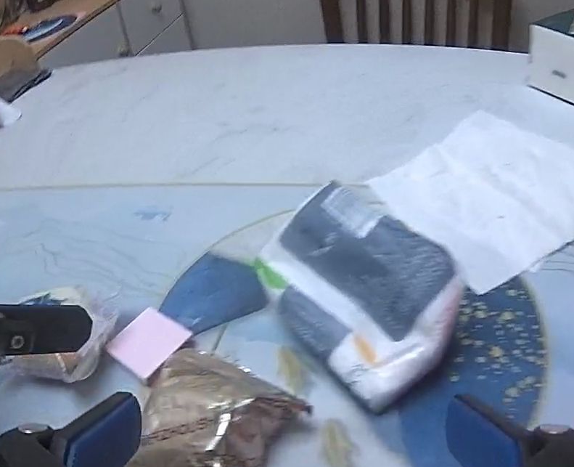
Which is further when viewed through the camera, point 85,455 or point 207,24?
point 207,24

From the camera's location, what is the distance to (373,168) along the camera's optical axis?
44.2 centimetres

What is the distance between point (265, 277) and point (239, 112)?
286mm

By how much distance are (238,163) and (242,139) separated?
0.135 ft

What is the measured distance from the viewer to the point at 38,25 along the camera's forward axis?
91.5 centimetres

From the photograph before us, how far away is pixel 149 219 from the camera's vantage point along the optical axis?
0.431m

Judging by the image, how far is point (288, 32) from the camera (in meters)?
1.304

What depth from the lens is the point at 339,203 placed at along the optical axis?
29.7 centimetres

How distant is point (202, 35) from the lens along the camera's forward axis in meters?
1.359

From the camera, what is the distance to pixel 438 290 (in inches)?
10.44

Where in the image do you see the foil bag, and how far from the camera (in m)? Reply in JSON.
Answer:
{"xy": [205, 445], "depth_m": 0.227}

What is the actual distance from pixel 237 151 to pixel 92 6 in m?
0.691

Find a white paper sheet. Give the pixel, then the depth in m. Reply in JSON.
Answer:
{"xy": [495, 192], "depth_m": 0.393}

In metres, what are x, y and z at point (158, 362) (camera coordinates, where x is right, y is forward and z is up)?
(-0.075, 0.304, -0.075)

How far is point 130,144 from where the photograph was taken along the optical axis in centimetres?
53.6

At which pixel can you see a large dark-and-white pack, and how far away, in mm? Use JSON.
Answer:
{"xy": [366, 293], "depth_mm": 285}

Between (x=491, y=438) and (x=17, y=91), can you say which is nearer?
(x=491, y=438)

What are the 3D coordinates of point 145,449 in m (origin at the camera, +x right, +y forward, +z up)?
(-0.069, 0.239, -0.102)

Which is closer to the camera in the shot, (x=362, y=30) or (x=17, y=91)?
(x=17, y=91)

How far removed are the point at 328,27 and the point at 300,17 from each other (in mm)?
84
